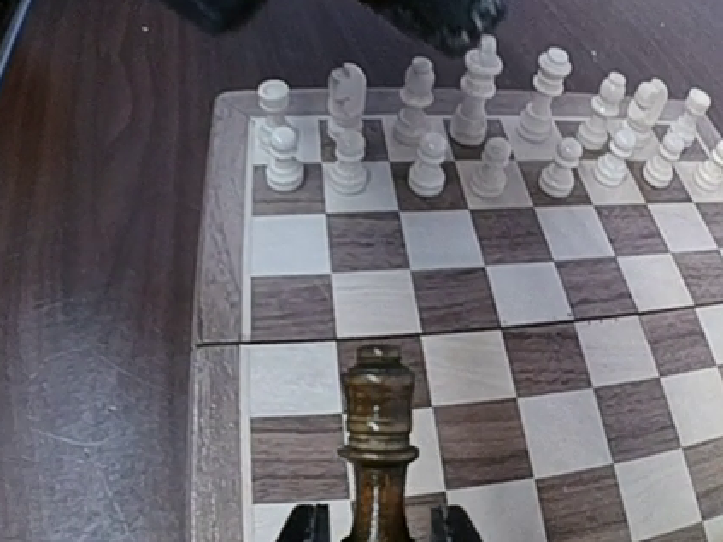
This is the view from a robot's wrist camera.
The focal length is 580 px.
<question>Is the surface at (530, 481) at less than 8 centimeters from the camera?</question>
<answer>no</answer>
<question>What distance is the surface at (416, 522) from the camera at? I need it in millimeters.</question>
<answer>171 millimeters</answer>
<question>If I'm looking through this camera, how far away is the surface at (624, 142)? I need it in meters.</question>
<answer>0.242 meters</answer>
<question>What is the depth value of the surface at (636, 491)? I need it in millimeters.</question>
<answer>178 millimeters</answer>
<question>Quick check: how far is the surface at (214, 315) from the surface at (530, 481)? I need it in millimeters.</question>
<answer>125 millimeters</answer>
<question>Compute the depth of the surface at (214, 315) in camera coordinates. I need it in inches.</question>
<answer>8.2 inches</answer>
